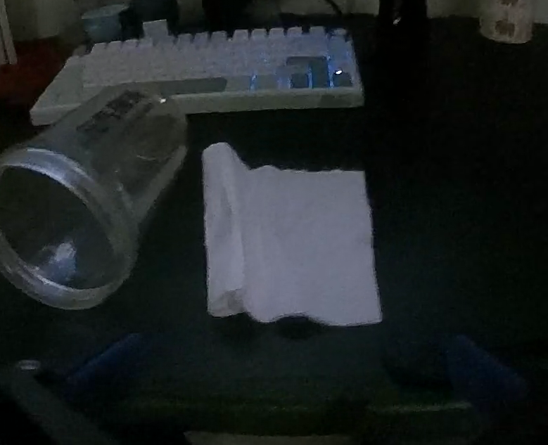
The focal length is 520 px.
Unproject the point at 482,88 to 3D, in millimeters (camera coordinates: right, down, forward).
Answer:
(203, -130, 478)

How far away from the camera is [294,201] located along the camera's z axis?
34.9cm

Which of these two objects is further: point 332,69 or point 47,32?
point 47,32

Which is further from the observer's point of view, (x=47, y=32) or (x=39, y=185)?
(x=47, y=32)

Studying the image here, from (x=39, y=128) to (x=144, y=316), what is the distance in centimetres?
28.6

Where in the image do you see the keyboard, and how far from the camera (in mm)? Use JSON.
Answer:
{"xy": [213, 75], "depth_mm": 478}

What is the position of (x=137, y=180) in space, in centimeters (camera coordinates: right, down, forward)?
(-7.5, -2.3, 28.5)

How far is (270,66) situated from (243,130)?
0.087 m

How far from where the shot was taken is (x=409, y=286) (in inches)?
11.26

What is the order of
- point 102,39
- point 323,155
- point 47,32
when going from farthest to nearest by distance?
point 47,32
point 102,39
point 323,155

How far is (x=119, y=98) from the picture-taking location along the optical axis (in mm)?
325

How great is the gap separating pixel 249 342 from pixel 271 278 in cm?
3.7

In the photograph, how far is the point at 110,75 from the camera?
493 mm

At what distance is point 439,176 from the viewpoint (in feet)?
1.212

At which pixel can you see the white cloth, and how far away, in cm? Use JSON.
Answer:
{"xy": [293, 241], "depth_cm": 31.5}

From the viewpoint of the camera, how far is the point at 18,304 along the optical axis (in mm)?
292

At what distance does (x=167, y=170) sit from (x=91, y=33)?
1.204ft

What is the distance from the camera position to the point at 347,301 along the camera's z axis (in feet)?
0.913

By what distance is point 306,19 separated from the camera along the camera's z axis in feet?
2.180
